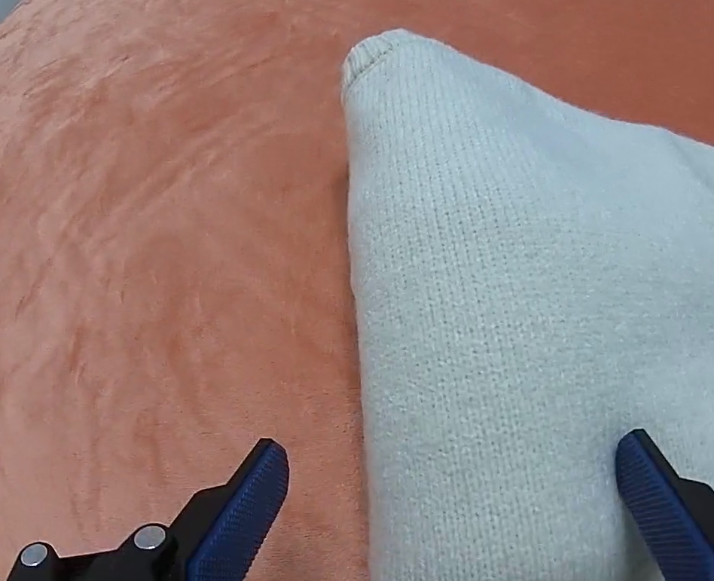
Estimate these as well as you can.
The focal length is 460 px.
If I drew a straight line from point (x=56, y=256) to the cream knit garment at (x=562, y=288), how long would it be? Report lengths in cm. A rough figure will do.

27 cm

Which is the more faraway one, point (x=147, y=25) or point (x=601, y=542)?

Point (x=147, y=25)

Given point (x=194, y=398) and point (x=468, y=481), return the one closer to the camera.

Point (x=468, y=481)

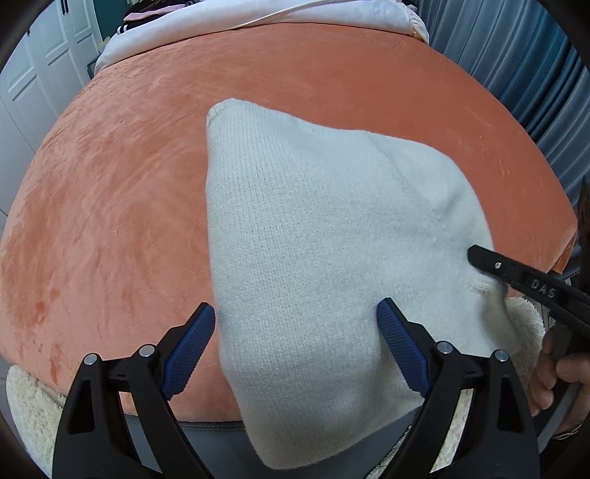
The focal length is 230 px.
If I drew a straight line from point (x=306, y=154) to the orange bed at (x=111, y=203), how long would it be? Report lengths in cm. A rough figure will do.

25 cm

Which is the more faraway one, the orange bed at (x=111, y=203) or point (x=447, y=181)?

The orange bed at (x=111, y=203)

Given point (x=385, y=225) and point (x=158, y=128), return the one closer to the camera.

Point (x=385, y=225)

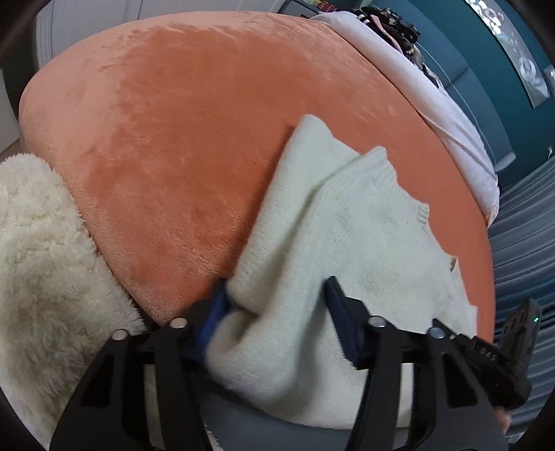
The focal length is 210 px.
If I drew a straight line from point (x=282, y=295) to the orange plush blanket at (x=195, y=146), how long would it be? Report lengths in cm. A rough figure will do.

11 cm

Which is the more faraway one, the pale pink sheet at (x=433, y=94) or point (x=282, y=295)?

The pale pink sheet at (x=433, y=94)

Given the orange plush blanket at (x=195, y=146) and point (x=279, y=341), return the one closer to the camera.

Point (x=279, y=341)

